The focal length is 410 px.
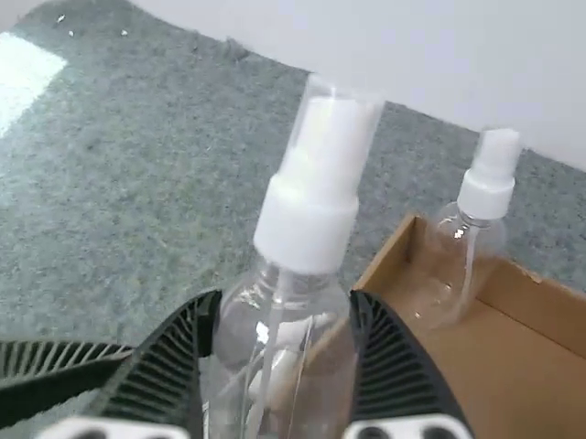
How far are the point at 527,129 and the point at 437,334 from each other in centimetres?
27.6

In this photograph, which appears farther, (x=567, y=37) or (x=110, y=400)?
(x=567, y=37)

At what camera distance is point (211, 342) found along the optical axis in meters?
0.119

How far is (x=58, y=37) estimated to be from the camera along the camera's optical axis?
22.14 inches

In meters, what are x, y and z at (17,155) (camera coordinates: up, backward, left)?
(0.066, -0.423, 0.290)

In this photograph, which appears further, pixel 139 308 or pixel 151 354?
pixel 139 308

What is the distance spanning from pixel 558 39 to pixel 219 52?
1.306 feet

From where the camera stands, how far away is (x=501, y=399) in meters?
0.298

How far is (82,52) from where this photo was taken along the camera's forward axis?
1.769 ft

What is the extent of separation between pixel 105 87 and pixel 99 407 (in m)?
0.499

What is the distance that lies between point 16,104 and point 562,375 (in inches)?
23.77

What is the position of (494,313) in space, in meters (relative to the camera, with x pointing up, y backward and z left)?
(-0.076, -0.339, -0.158)

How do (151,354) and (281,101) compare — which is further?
(281,101)

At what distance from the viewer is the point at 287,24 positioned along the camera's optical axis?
52.6 centimetres

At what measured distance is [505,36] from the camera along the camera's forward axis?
1.362ft

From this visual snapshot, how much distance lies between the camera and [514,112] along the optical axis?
0.458m

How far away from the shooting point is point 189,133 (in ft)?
1.502
